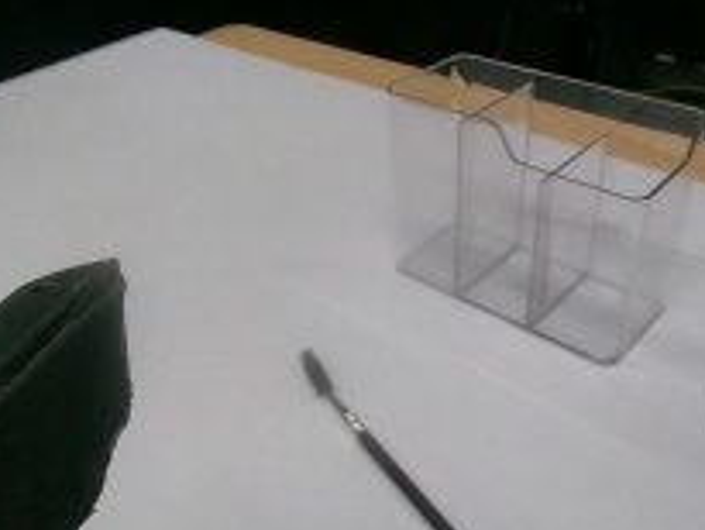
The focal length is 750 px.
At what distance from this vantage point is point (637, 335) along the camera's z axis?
343 millimetres

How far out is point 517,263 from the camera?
33.9cm

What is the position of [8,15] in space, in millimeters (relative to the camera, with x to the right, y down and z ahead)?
(-439, -319, 952)

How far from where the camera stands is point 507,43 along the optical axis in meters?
1.804

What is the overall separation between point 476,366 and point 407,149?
0.349ft

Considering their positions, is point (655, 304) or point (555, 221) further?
point (655, 304)

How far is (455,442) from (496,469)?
0.068 feet

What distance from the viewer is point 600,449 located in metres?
0.295

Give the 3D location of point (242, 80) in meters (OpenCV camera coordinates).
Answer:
(-0.094, -0.158, 0.642)

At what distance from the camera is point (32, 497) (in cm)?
7.3

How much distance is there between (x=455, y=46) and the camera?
1.886 m

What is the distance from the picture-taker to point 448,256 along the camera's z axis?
0.369m

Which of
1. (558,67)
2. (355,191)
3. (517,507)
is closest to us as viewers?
(517,507)

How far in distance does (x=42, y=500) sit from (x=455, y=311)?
309mm

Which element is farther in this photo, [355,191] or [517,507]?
[355,191]

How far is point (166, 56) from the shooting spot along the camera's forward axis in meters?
0.702

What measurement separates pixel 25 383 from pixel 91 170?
0.481 m

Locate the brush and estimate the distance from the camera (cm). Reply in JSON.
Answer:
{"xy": [435, 514], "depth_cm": 27.2}
